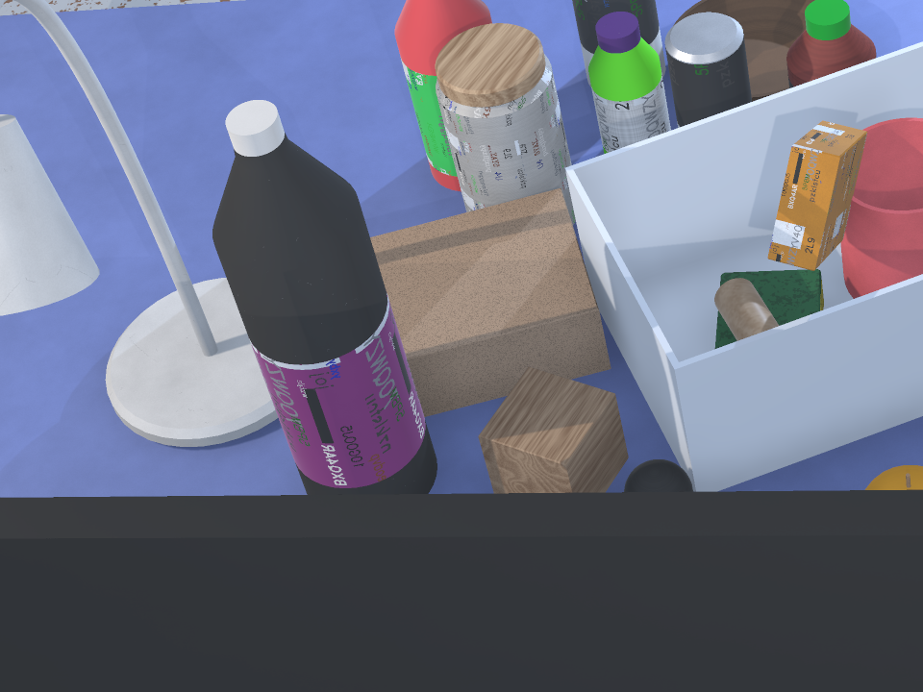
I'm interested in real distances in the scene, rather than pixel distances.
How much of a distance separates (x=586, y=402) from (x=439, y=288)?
0.510 feet

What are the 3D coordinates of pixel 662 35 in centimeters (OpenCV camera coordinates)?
(15.5, -24.0, 171.8)

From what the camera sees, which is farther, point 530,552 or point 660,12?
point 660,12

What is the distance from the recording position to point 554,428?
1.374 m

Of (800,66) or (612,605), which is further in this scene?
(800,66)

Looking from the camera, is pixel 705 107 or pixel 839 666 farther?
pixel 705 107

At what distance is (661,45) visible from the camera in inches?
65.70

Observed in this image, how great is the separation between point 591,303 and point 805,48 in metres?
0.238

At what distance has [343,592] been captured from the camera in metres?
0.834

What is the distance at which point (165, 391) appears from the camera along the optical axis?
1.526 metres

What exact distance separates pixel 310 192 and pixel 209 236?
40.7cm

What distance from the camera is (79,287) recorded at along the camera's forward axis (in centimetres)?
116.2

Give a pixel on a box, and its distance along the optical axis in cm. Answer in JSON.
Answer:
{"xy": [816, 195], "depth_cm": 133.9}

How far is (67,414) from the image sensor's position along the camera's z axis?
1.554 m

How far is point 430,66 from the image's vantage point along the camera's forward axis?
5.095 feet

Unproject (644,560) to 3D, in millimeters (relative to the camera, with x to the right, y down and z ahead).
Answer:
(65, 76, 794)

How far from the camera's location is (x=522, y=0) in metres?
1.781

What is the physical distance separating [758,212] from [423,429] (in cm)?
28.8
